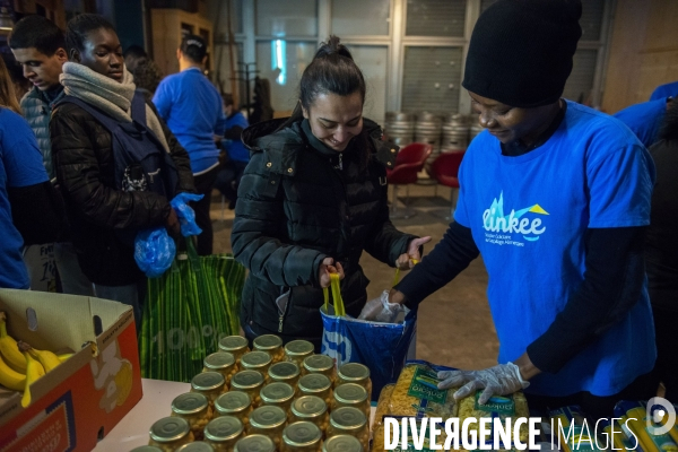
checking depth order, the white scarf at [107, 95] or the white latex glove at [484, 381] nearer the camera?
The white latex glove
